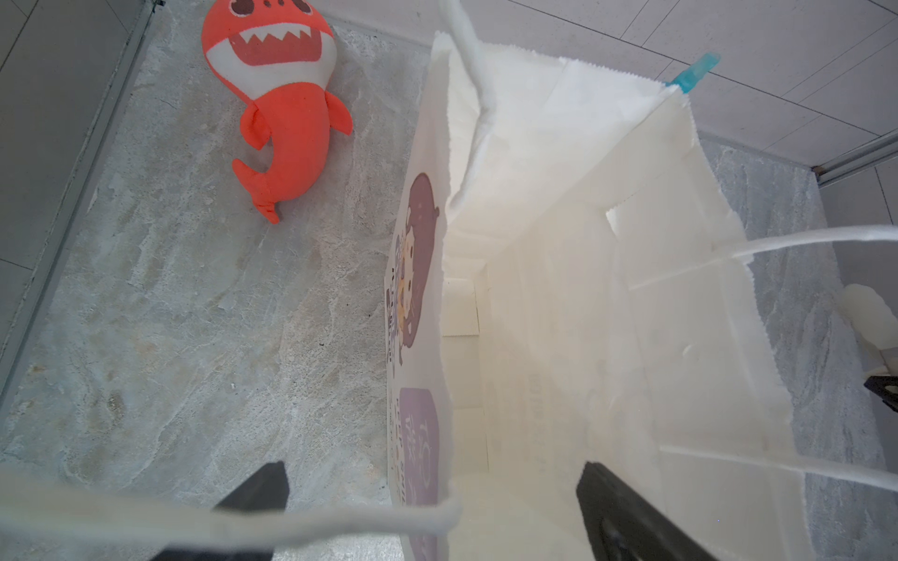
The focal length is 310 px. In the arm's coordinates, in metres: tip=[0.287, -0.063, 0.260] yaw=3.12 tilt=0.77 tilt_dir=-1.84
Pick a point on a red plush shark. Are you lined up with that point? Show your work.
Red plush shark: pixel (269, 49)
Going straight down, the gripper lands at: (375, 417)
Error right in the picture ~ -0.120 m
Error up in the picture ~ 0.319 m
Picture right, in the arm's axes = (cos(yaw), sin(yaw)) = (cos(3.12), sin(3.12)) = (-1.000, 0.022)
Picture up, in the arm's axes = (-sin(yaw), cos(yaw)) = (-0.022, -1.000)
Move = error right * picture right + error up * picture up = -0.120 * (-1.000, 0.022) + 0.319 * (-0.022, -1.000) = (0.113, -0.322) m
New position = tip + move = (0.287, -0.063) + (0.113, -0.322) = (0.400, -0.385) m
Distance to move = sqrt(0.113**2 + (-0.322)**2) = 0.341 m
Lined up (within 0.02 m)? 0.341 >= 0.02, so no
